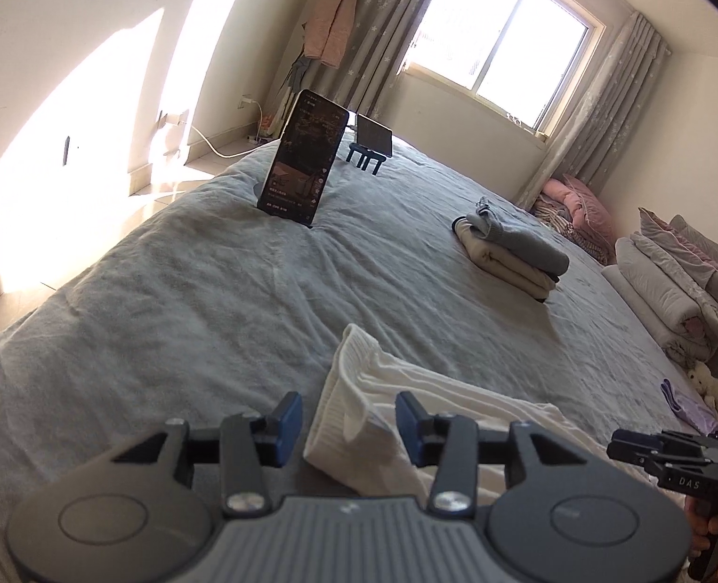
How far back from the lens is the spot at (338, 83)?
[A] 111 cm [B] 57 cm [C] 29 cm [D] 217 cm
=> [D]
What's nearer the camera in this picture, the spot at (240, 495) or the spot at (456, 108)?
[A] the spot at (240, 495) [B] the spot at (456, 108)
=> [A]
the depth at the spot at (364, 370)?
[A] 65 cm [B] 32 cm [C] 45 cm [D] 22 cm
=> [D]
